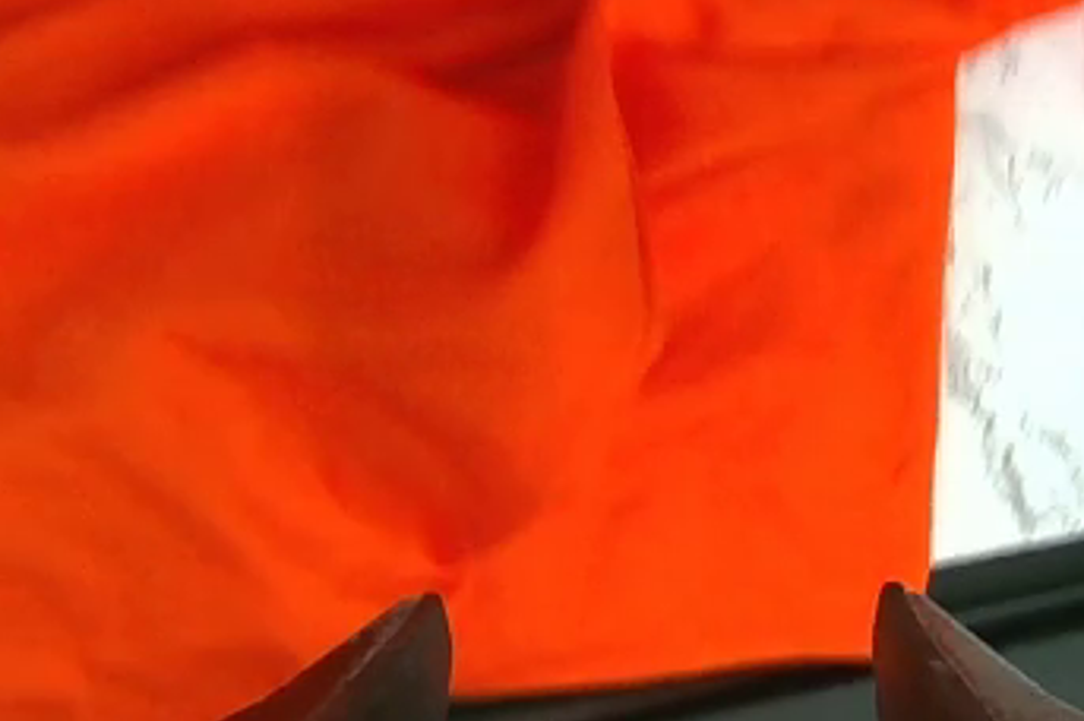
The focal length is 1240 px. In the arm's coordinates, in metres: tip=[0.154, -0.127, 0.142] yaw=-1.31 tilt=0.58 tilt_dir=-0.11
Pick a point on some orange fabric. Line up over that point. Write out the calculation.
Orange fabric: pixel (304, 169)
Where the gripper would land: (551, 418)
Offset right in the picture ≈ -0.041 m
Offset up in the picture ≈ 0.045 m
Picture right, in the arm's axes = (cos(yaw), sin(yaw)) = (cos(-1.31), sin(-1.31)) = (0.258, -0.966)
Picture up, in the arm's axes = (-sin(yaw), cos(yaw)) = (0.966, 0.258)
Move = offset right * picture right + offset up * picture up = -0.041 * (0.258, -0.966) + 0.045 * (0.966, 0.258) = (0.033, 0.051) m
Target = tip + move = (0.154, -0.127) + (0.033, 0.051) = (0.187, -0.076) m
Length of the move = sqrt(0.033^2 + 0.051^2) = 0.061 m
Lined up already (within 0.02 m)? 0.061 >= 0.02, so no
